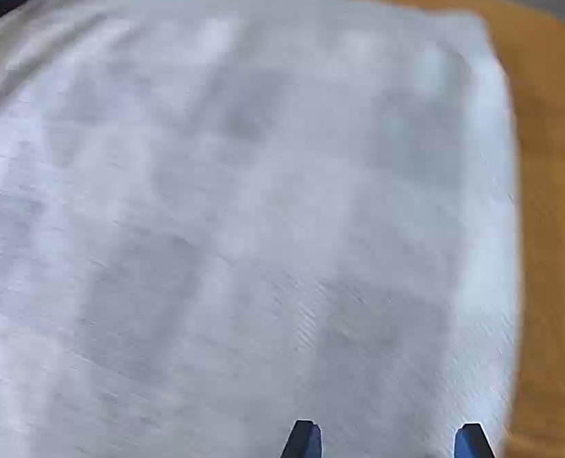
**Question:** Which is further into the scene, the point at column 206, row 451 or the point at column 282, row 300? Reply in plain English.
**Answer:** Between the point at column 206, row 451 and the point at column 282, row 300, the greater distance from the camera belongs to the point at column 282, row 300.

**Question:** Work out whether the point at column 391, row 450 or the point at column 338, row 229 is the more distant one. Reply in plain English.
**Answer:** Of the point at column 391, row 450 and the point at column 338, row 229, the one farther from the camera is the point at column 338, row 229.

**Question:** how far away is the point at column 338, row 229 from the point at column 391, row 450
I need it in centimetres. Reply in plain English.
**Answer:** The straight-line distance between the point at column 391, row 450 and the point at column 338, row 229 is 9.9 centimetres.

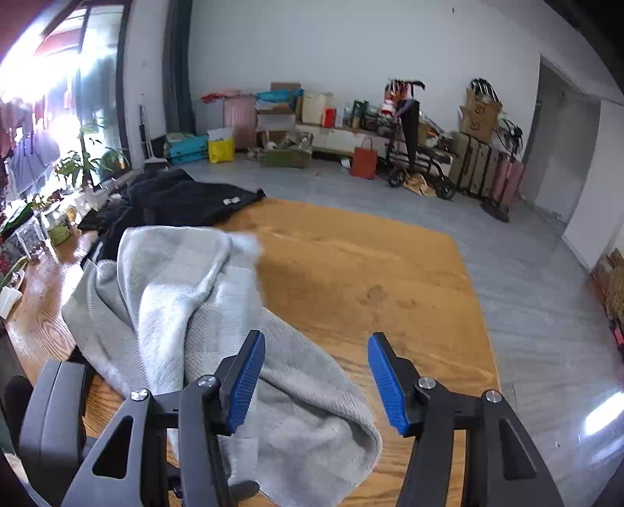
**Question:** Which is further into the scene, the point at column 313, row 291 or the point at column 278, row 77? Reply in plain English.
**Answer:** Between the point at column 313, row 291 and the point at column 278, row 77, the greater distance from the camera belongs to the point at column 278, row 77.

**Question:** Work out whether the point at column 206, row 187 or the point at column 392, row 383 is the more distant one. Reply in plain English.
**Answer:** Of the point at column 206, row 187 and the point at column 392, row 383, the one farther from the camera is the point at column 206, row 187.

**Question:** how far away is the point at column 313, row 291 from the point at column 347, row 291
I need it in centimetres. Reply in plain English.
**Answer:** The straight-line distance between the point at column 347, row 291 and the point at column 313, row 291 is 6.1 centimetres.

